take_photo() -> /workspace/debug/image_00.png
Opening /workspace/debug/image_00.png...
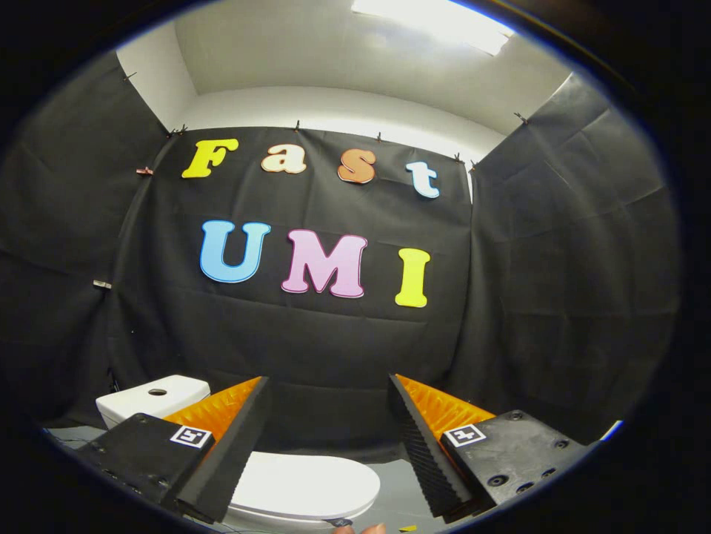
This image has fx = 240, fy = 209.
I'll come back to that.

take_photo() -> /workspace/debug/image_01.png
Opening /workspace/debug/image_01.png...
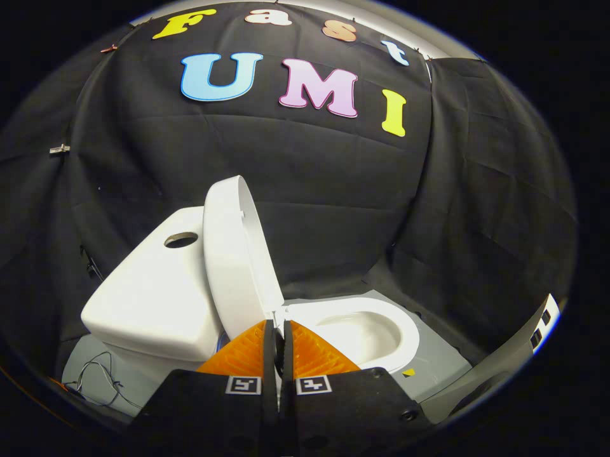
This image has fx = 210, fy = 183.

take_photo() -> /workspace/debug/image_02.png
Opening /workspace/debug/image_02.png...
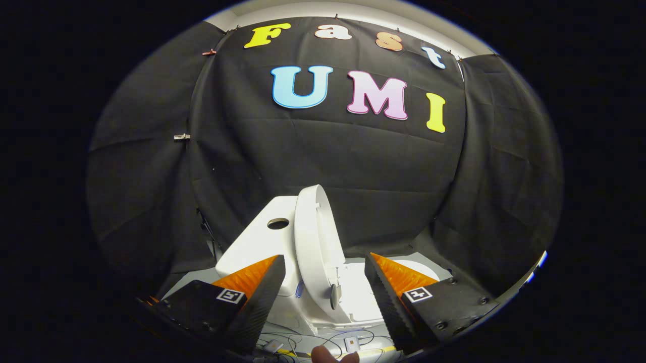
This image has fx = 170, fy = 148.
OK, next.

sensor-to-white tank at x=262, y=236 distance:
29.4 centimetres
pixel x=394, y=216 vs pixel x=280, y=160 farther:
pixel x=394, y=216
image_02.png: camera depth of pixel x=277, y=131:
73.6 centimetres
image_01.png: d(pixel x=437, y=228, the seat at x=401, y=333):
83.1 centimetres
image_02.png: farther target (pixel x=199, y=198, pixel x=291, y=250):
pixel x=199, y=198
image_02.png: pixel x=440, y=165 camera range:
91.5 centimetres
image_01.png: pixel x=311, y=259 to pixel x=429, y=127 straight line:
116.9 centimetres
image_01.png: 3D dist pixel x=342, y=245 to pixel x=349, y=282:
34.2 centimetres
